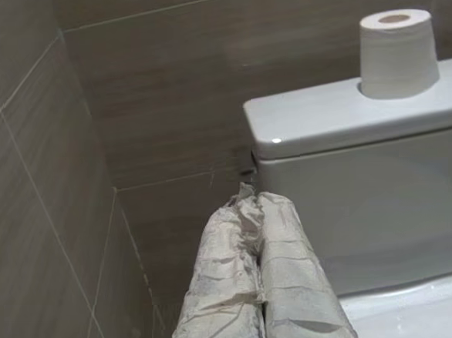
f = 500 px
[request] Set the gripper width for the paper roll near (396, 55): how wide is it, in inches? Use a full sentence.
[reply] From the image, the width of the paper roll near (396, 55) is estimated at 4.1 inches.
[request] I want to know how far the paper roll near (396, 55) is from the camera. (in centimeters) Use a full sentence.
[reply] The paper roll near (396, 55) is at a depth of 68.3 centimeters.
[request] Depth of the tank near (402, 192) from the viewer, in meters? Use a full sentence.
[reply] The z-distance from the camera to the tank near (402, 192) is 0.716 meters.
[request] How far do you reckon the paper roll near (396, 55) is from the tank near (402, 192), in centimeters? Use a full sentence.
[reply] Between the paper roll near (396, 55) and the tank near (402, 192), the distance is 18.9 centimeters.
